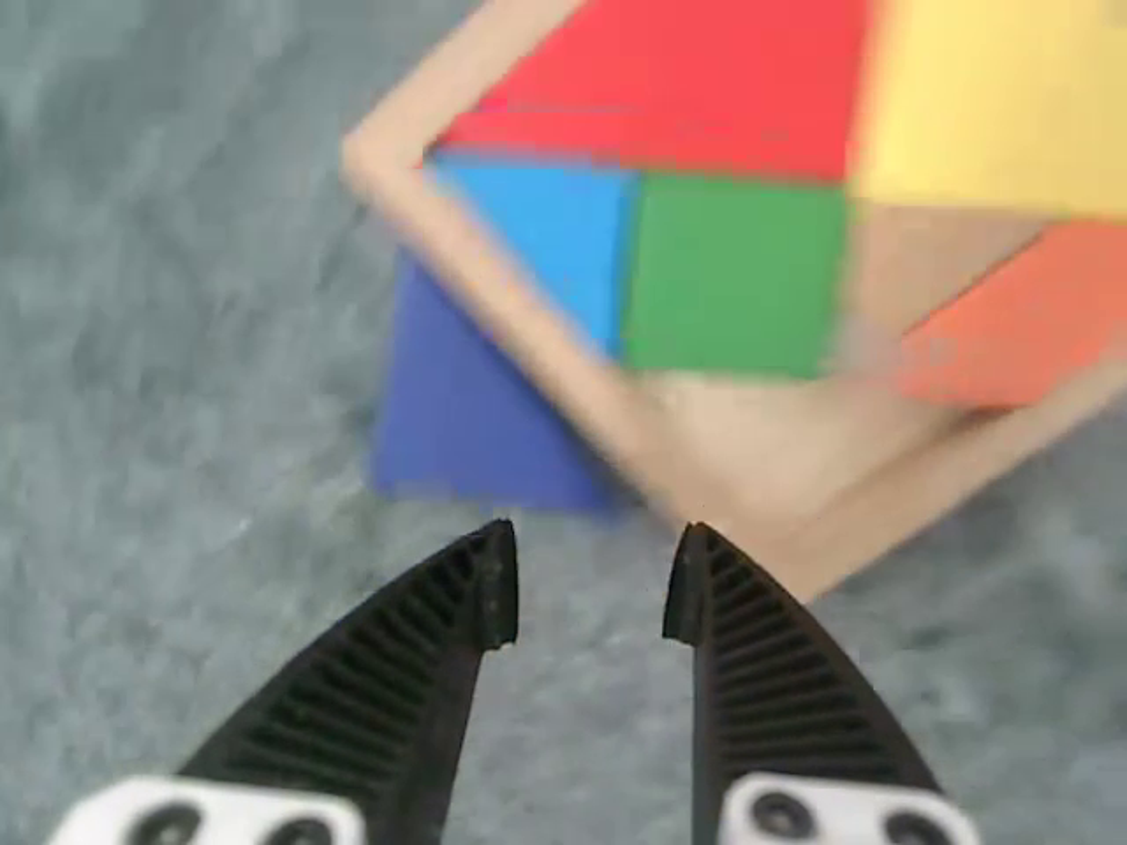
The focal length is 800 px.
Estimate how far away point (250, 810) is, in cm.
7.3
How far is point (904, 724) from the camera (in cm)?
18.5
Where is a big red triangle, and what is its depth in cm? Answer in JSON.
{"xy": [733, 87], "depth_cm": 13.4}
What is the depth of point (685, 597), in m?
0.110
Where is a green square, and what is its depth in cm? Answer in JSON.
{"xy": [736, 259], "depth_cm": 14.2}
